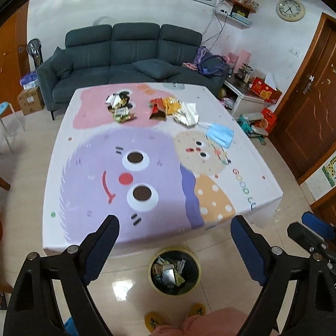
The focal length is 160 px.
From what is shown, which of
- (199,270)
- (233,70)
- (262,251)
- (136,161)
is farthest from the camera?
(233,70)

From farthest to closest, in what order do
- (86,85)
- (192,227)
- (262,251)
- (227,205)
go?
(86,85) > (227,205) > (192,227) > (262,251)

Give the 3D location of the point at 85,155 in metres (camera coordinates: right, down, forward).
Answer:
(-0.211, -0.034, 0.370)

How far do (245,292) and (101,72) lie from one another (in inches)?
90.91

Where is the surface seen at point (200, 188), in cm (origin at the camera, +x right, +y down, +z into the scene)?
(7.6, 4.9, 36.6)

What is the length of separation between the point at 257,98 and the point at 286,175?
97.4 cm

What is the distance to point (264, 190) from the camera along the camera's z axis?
39.8cm

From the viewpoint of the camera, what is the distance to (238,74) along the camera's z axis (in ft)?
6.318

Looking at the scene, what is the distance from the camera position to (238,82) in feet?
5.714

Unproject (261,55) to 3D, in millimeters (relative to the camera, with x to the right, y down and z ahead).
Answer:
(1293, -1617, 1523)

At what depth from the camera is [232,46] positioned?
6.151 ft

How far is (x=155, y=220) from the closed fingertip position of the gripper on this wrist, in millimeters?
188

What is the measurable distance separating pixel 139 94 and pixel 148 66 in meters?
0.980

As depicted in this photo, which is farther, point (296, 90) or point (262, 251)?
point (296, 90)

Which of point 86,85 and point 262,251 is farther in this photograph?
point 86,85

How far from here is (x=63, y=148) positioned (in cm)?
37.1

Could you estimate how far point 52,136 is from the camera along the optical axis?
1.239 meters

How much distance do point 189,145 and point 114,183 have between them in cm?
23.4

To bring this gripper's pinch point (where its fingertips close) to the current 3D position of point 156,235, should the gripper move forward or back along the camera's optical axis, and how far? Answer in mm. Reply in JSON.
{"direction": "forward", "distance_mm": 157}

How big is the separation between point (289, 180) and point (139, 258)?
5.733ft

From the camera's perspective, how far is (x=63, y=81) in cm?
118.5

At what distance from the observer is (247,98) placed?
5.003 ft

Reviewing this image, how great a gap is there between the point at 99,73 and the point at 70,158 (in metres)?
1.501

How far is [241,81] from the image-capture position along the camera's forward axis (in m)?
1.845

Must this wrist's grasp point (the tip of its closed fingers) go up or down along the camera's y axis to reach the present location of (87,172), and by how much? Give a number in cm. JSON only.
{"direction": "up", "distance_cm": 3.3}

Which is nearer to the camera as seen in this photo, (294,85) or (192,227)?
(192,227)

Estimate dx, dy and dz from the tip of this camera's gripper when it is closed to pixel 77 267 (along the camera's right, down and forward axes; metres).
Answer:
(-0.051, 0.009, -0.069)
